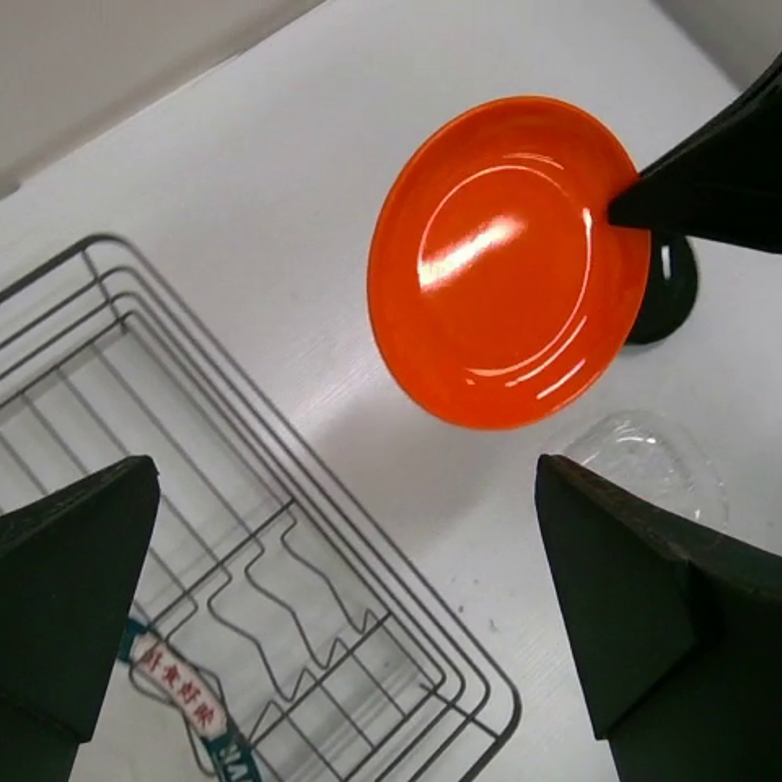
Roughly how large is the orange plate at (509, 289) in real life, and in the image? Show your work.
Physical span ≈ 14.8 cm
Edge pixels: (509, 98), (509, 426)
Apparent span = 426 - 98 = 328 px
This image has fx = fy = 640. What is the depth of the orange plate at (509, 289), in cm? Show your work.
Depth = focal length * physical span / apparent span = 640 * 14.8 / 328 = 28.9 cm
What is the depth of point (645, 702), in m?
0.09
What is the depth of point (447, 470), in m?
0.52
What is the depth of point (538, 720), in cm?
48.5
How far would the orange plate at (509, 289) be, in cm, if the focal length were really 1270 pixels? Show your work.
Depth = focal length * physical span / apparent span = 1270 * 14.8 / 328 = 57.3 cm
